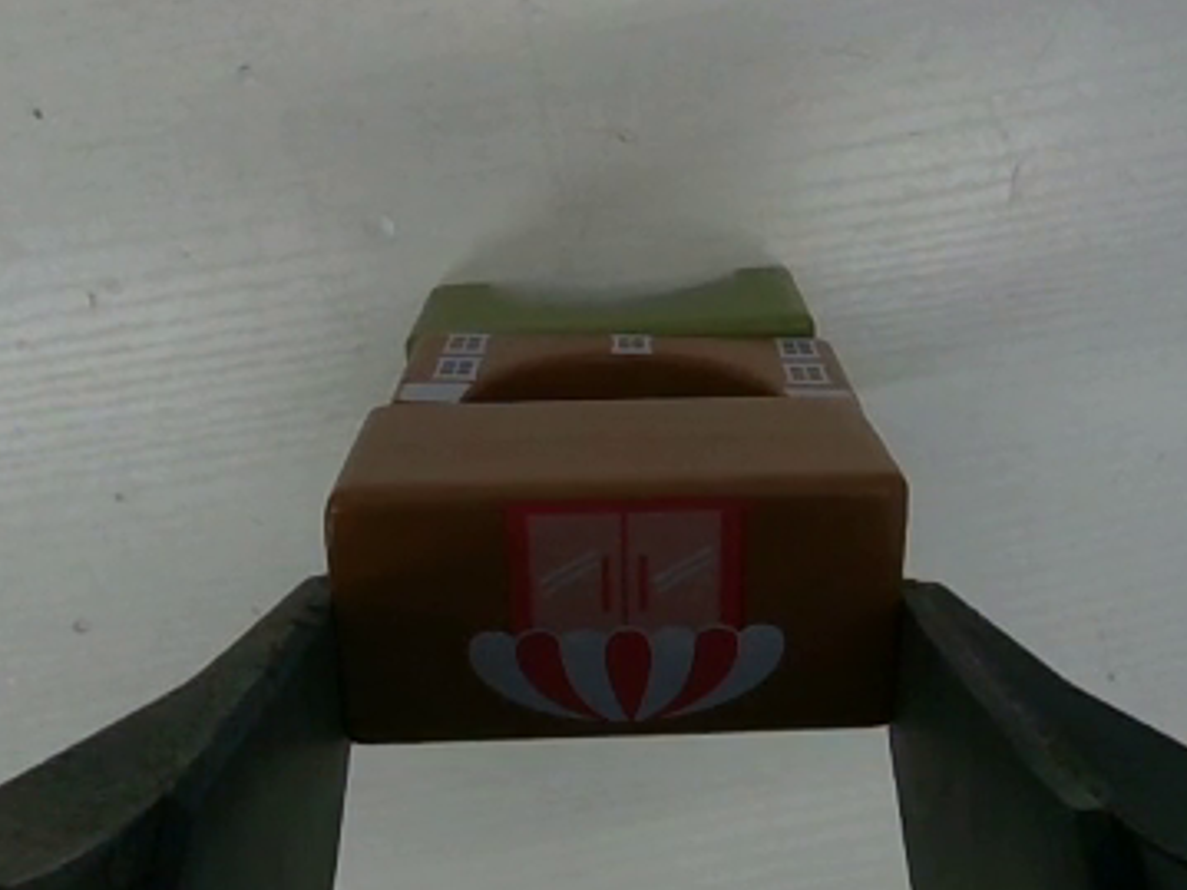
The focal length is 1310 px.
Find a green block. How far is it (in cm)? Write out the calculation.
Pixel: (758, 299)
Opposite edges: (423, 310), (800, 300)
Span in the image = sqrt((800 - 423)^2 + (310 - 300)^2) = 377 px
Actual span ≈ 5.8 cm
Distance from the camera = focal length * actual span / span in the image = 1310 * 5.8 / 377 = 20.2 cm
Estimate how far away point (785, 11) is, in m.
0.20
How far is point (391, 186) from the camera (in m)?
0.21
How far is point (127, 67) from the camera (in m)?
0.20
